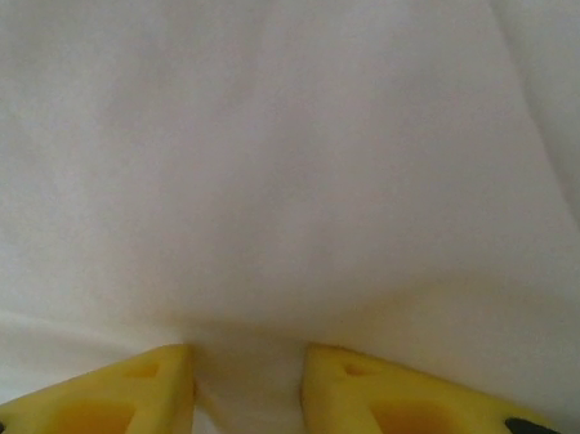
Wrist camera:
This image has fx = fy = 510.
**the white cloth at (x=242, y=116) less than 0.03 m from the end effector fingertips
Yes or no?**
No

